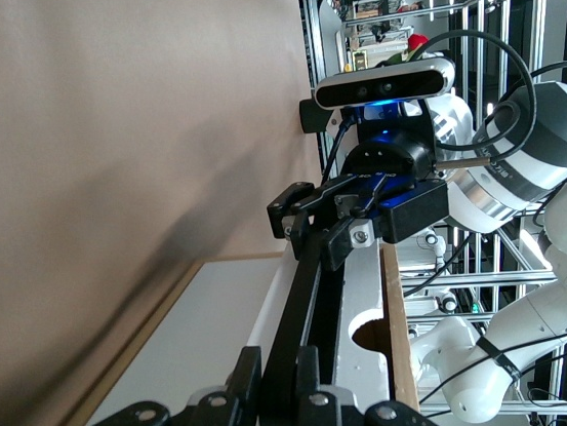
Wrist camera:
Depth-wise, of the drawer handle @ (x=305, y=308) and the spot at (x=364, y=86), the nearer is the drawer handle @ (x=305, y=308).
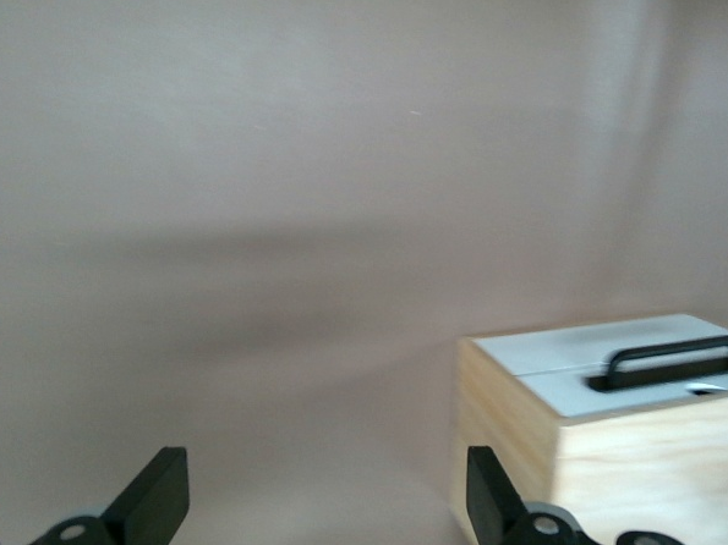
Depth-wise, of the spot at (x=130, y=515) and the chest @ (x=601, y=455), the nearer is the spot at (x=130, y=515).
